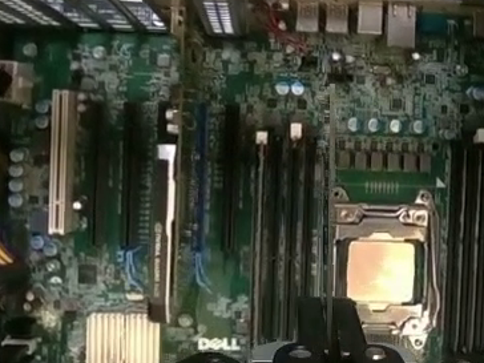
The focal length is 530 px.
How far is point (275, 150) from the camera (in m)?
0.32
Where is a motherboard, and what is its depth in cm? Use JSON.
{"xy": [115, 228], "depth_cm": 32.5}
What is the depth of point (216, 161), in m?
0.33
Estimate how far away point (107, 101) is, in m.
0.32
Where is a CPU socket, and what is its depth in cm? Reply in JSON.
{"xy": [383, 271], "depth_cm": 32.8}
